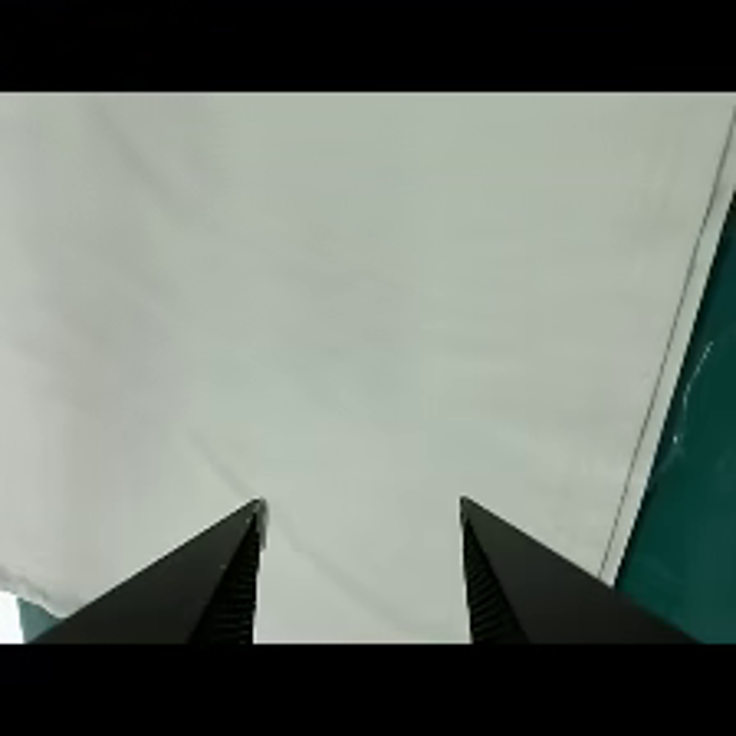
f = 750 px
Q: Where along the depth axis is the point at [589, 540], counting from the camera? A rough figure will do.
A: Approximately 33 cm
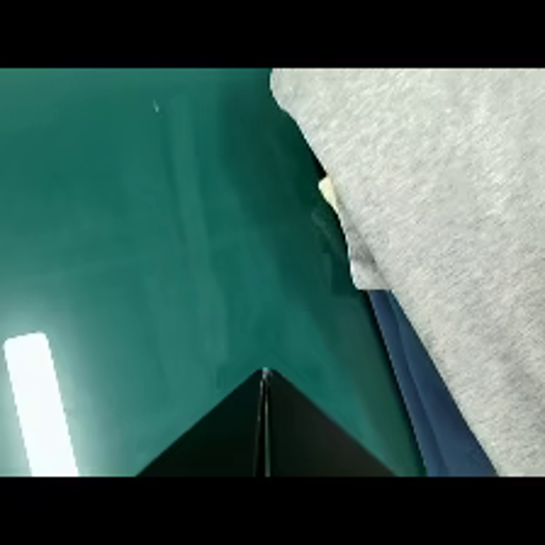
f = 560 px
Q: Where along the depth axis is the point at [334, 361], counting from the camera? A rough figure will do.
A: Approximately 40 cm
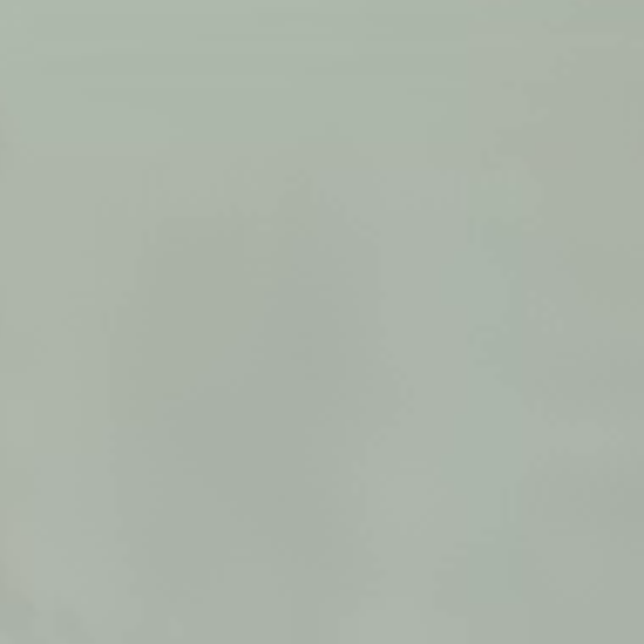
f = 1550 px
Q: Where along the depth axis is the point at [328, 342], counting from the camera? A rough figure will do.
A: Approximately 36 cm
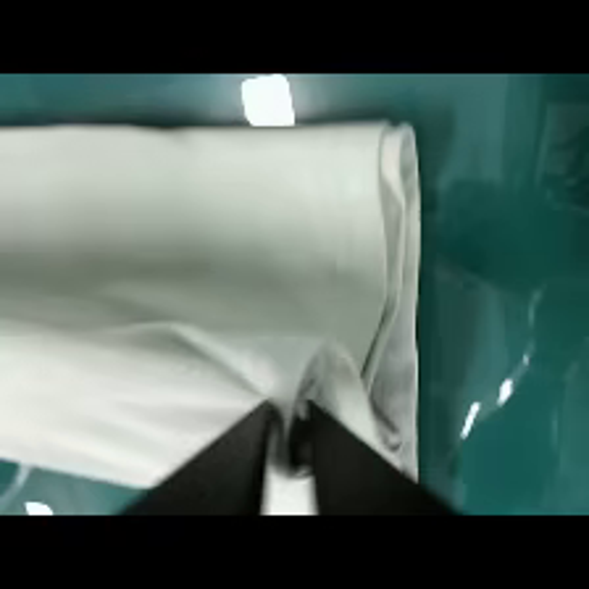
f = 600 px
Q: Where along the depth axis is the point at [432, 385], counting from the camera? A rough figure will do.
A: Approximately 24 cm
